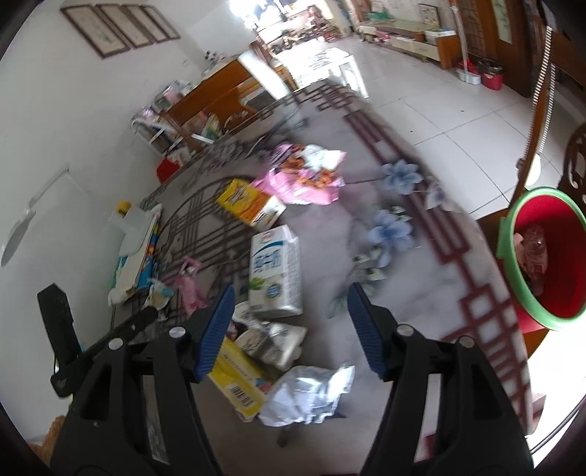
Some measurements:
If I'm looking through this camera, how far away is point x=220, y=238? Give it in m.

Around 0.410 meters.

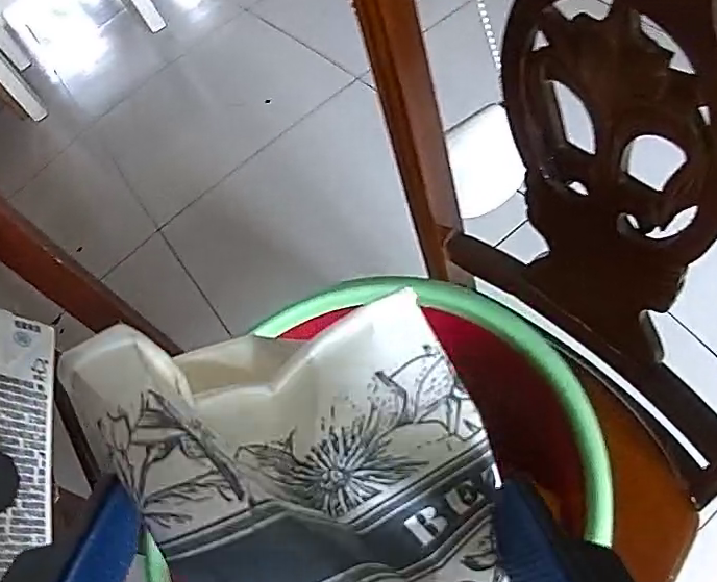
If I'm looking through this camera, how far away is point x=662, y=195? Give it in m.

Around 0.336 meters.

